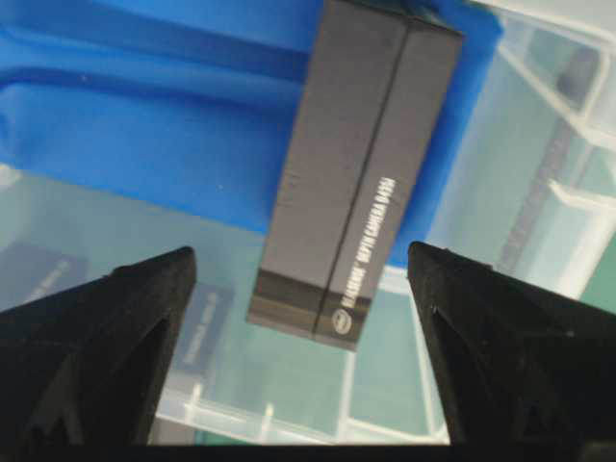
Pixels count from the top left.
1. i need the depth for the box seen at <361, 174>
Answer in centimetres. No need to be exact. Just the number.
25
2. the camera and point <350, 220> more than 60 cm apart? Answer yes or no.
No
3. Point <40, 343> and point <460, 90>: which is further from the camera?
point <460, 90>
4. Depth estimate for point <435, 97>, please. Answer in centimetres. No need to be exact. Just the number.
23
5. How far from the camera would you say point <354, 326> is (centimetres)? No need to be exact. Just the number.
28
6. What depth would a depth sensor at the camera report for point <574, 423> (centimetres)? No need to be exact. Just the number.
8
